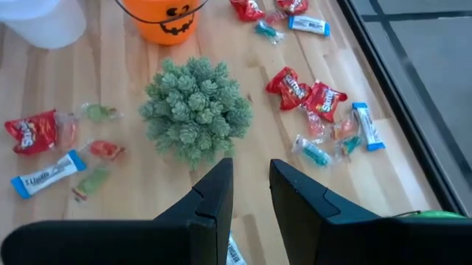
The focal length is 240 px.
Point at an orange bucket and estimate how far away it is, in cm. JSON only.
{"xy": [166, 18], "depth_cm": 38.4}
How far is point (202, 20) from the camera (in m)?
0.51
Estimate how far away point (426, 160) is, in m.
0.42
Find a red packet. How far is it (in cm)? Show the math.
Location: (323, 99)
Edges: (311, 94), (336, 107)
Size in pixels = √((336 - 311)² + (107 - 94)²) = 28 px
Physical size ≈ 5.1 cm
Depth = focal length · physical size / size in pixels = 240 · 5.1 / 28 = 43.7 cm
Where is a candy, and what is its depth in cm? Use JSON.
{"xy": [33, 131], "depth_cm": 36.7}
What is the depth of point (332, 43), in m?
0.52
